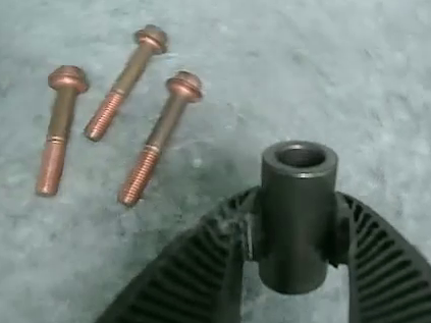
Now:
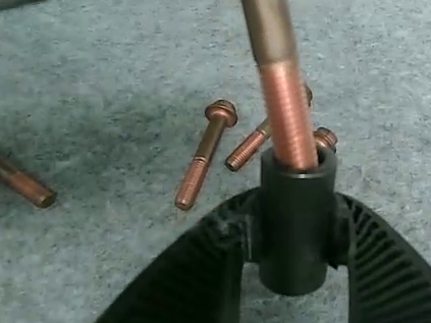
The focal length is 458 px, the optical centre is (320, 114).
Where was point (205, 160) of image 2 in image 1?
[60, 139]
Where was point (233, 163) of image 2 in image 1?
[93, 133]
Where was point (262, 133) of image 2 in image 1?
[118, 93]
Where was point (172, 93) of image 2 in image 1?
[7, 66]
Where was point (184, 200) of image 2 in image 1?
[46, 187]
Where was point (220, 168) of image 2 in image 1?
[81, 142]
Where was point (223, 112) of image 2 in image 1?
[69, 79]
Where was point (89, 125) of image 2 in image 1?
out of view
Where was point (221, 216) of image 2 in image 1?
on the gripper
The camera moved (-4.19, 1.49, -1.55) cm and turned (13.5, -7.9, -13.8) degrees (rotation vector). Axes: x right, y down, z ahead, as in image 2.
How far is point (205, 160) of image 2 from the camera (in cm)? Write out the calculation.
In image 1: (60, 139)
Lens distortion: small
Without the rotation = (60, 139) rotated by (-13.5, 7.9, 13.8) degrees = (121, 190)
Shift in x = 121 - 205 = -84 px
Pixels from centre = 121 - 320 = -199 px
Depth = (focal length * move right - pixels from centre * move ahead) / shift = (458 * (-4.19) - (-199) * (-1.55)) / (-84) = (-1919.02 - 308.45) / (-84) = -2227.47 / (-84) = 26.5 cm
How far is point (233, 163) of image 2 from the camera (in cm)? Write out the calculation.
In image 1: (93, 133)
Lens distortion: small
Without the rotation = (93, 133) rotated by (-13.5, 7.9, 13.8) degrees = (152, 192)
Shift in x = 152 - 233 = -81 px
Pixels from centre = 152 - 320 = -168 px
Depth = (focal length * move right - pixels from centre * move ahead) / shift = (458 * (-4.19) - (-168) * (-1.55)) / (-81) = (-1919.02 - 260.4) / (-81) = -2179.42 / (-81) = 26.9 cm
